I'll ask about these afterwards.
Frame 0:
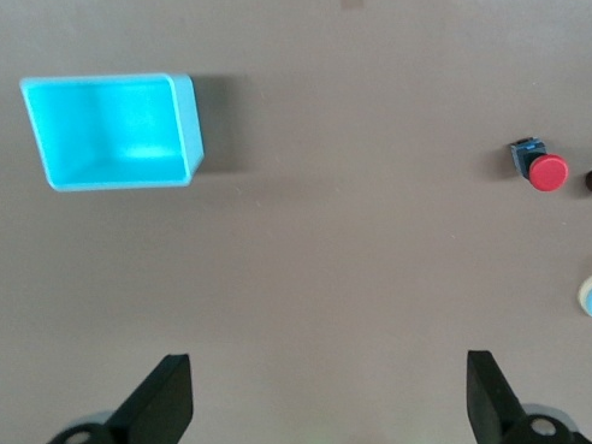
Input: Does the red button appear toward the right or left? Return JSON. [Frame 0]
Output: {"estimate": "right"}
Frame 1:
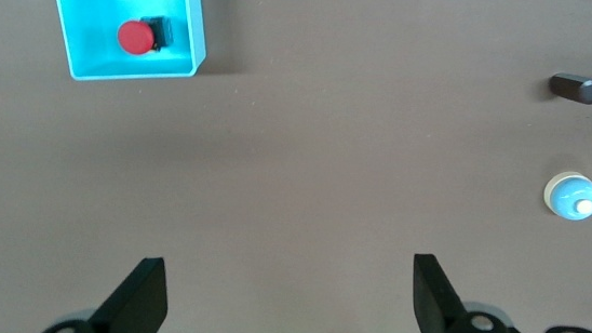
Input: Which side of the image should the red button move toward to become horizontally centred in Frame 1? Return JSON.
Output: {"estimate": "right"}
